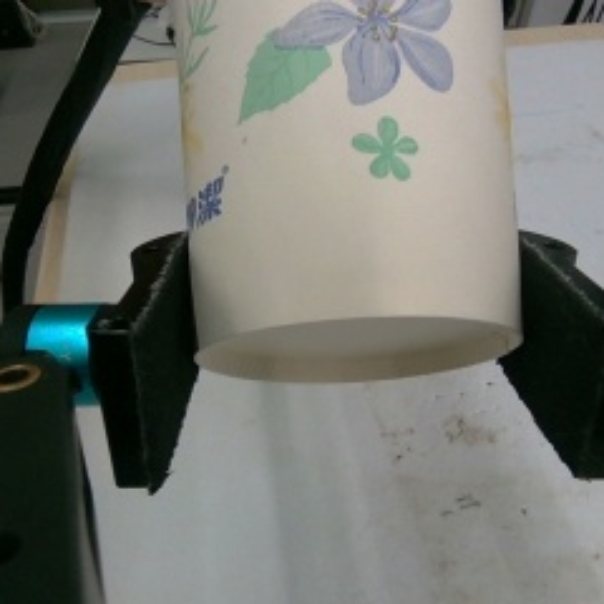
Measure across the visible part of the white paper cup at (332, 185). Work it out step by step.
True size ~ 4.9 cm
Endpoints: (190, 195), (509, 174)
Size in pixels = sqrt((509 - 190)**2 + (195 - 174)**2) = 320 px
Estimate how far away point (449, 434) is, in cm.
22.9
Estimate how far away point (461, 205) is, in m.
0.077
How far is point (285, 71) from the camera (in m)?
0.071
